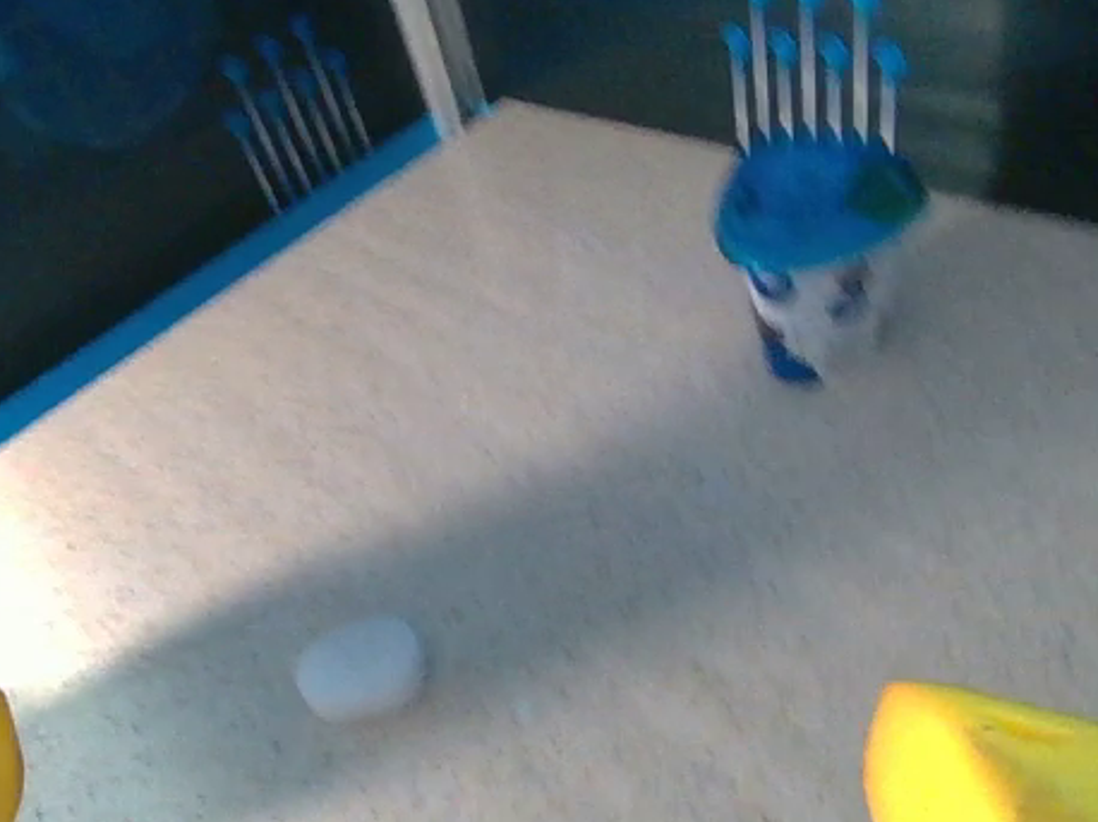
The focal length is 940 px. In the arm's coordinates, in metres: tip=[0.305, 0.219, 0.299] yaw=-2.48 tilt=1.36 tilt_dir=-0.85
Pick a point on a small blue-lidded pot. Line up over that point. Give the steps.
Small blue-lidded pot: at (813, 219)
Going straight down, the gripper lands: below the picture
Offset right in the picture ≈ 0.139 m
Offset up in the picture ≈ 0.347 m
Picture right, in the arm's axes = (cos(yaw), sin(yaw)) = (cos(-2.48), sin(-2.48)) = (-0.789, -0.614)
Picture up, in the arm's axes = (-sin(yaw), cos(yaw)) = (0.614, -0.789)
Move = offset right × picture right + offset up × picture up = 0.139 × (-0.789, -0.614) + 0.347 × (0.614, -0.789) = (0.103, -0.359) m
Target = tip + move = (0.305, 0.219) + (0.103, -0.359) = (0.408, -0.140) m
Length of the move = √(0.103² + (-0.359)²) = 0.373 m
Already lined up (within 0.02 m)? 0.373 ≥ 0.02, so no
